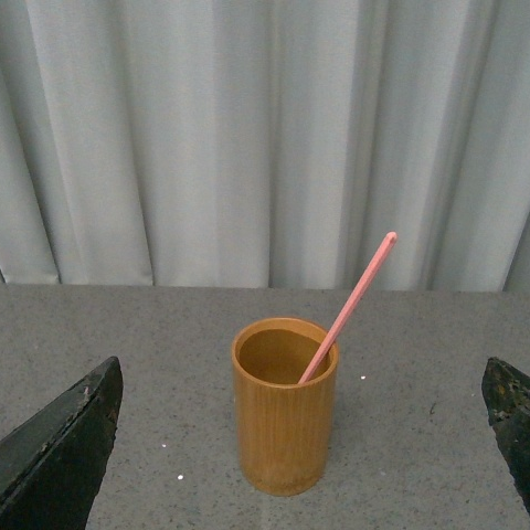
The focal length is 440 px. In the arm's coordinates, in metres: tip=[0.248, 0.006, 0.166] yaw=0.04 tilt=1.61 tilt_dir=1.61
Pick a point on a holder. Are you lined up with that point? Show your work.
Holder: at (285, 405)
Going straight down, the gripper lands: below the image
Error right in the image ≈ 0.006 m
Error up in the image ≈ 0.155 m
Image right, in the arm's axes = (cos(yaw), sin(yaw)) = (cos(0.04), sin(0.04)) = (0.999, 0.040)
Image up, in the arm's axes = (-sin(yaw), cos(yaw)) = (-0.040, 0.999)
Move = error right * image right + error up * image up = 0.006 * (0.999, 0.040) + 0.155 * (-0.040, 0.999) = (0.000, 0.155) m
Goal = tip + move = (0.248, 0.006) + (0.000, 0.155) = (0.248, 0.161) m
Length of the move = sqrt(0.000^2 + 0.155^2) = 0.155 m
Lined up (within 0.02 m)? 0.155 >= 0.02, so no
